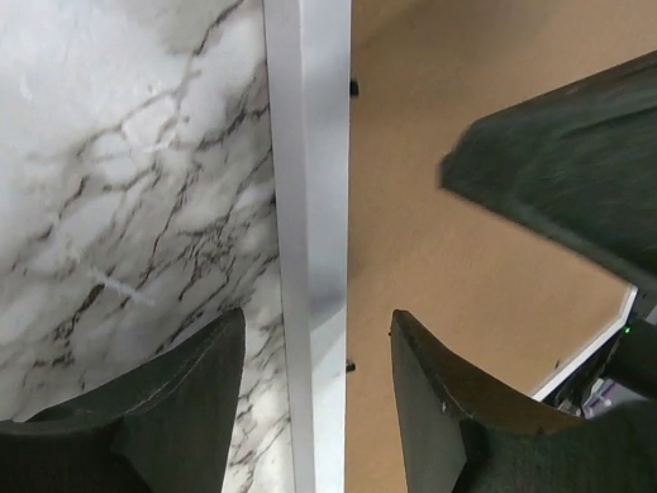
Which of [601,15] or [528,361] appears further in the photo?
[528,361]

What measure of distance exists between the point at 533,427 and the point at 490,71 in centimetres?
13.8

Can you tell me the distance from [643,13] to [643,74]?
199 millimetres

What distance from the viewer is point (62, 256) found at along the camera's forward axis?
0.112 meters

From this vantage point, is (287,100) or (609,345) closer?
(287,100)

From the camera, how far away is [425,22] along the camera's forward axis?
14.1 cm

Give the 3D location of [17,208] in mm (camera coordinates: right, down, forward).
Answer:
(-64, -8, 103)

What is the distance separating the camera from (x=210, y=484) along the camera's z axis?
10.9 cm

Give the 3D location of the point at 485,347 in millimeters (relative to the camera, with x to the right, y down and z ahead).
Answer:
(83, 53, 259)

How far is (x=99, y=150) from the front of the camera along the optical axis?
109 mm

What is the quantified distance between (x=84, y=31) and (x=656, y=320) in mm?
491

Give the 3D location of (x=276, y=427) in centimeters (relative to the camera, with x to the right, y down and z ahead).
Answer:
(-2.0, 6.8, 18.6)

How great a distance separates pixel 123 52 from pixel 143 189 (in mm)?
30

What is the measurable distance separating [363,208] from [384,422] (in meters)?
0.115

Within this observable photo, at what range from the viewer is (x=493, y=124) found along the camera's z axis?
8.3 centimetres

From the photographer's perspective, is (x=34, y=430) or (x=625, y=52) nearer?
(x=34, y=430)

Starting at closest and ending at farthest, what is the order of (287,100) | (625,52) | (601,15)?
1. (287,100)
2. (601,15)
3. (625,52)

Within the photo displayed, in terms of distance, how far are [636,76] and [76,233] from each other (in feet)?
0.373

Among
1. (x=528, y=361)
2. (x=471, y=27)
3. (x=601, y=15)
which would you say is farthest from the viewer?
(x=528, y=361)

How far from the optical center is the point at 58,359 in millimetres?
121

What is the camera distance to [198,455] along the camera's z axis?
0.326 ft

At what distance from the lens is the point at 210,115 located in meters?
0.122

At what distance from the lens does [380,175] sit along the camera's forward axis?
0.154m
